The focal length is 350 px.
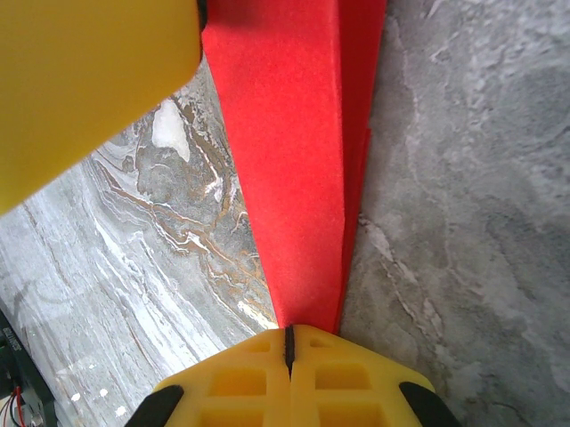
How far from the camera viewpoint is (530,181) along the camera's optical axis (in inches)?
2.14

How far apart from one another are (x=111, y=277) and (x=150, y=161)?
0.260 ft

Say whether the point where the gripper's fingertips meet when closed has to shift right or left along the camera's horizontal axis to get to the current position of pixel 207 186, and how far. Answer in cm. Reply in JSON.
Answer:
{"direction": "left", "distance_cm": 2.5}

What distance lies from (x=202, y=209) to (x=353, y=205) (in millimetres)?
55

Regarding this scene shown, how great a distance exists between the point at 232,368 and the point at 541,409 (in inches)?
2.24

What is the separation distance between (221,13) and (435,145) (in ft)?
0.169

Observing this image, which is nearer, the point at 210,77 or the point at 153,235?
the point at 210,77

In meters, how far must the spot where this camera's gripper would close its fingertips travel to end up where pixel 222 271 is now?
0.033

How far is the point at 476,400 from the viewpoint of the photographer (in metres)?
0.068

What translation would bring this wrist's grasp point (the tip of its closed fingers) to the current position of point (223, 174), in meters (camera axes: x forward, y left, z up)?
(0.008, 0.019, 0.047)

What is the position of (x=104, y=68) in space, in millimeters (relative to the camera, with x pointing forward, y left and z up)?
(45, 24, 19)

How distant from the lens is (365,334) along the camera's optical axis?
81 mm

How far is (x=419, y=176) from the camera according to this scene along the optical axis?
0.065 metres

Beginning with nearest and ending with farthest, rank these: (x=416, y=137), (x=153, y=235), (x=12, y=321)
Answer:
(x=416, y=137) < (x=153, y=235) < (x=12, y=321)

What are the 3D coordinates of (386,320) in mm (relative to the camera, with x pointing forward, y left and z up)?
(77, -22, -24)

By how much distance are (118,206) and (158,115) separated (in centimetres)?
5.4

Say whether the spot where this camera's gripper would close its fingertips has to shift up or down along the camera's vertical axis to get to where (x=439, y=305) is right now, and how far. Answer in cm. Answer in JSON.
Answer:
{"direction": "up", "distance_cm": 1.7}

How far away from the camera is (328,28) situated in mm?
61

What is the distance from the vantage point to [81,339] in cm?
22.9

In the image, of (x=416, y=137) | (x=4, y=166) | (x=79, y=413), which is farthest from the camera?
(x=79, y=413)

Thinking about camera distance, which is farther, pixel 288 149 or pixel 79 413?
pixel 79 413

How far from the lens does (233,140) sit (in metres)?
0.086

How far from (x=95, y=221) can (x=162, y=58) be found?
14.1 centimetres

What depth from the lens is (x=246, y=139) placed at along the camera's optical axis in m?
0.083

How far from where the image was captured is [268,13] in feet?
0.218

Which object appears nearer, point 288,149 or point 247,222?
point 288,149

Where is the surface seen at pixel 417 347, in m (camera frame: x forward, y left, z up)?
(0.073, -0.028, -0.028)
